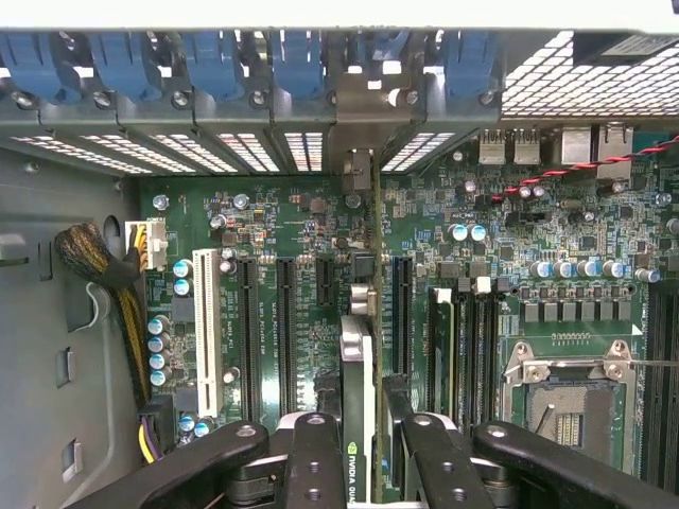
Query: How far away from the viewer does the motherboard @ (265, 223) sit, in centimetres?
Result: 21.9 cm.
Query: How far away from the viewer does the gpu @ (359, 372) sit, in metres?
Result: 0.143 m.
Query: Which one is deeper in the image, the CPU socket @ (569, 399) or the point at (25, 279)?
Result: The CPU socket @ (569, 399).
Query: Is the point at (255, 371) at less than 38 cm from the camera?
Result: Yes.
